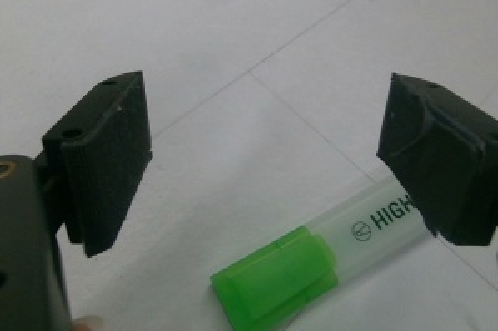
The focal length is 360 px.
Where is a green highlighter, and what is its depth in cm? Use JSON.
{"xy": [282, 276], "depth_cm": 12.8}
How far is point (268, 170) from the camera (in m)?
0.163
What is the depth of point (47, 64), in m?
0.186
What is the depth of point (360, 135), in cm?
17.2
